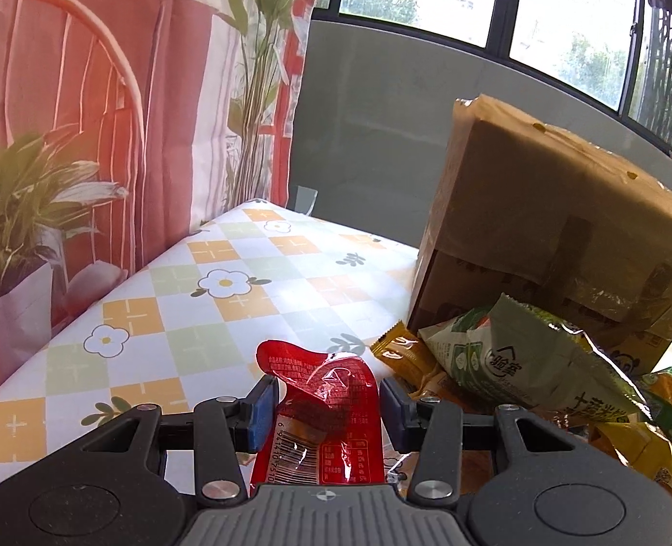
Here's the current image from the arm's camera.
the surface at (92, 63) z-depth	0.227 meters
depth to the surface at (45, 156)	0.216 meters
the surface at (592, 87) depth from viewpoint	1.244 meters
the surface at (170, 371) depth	0.249 meters
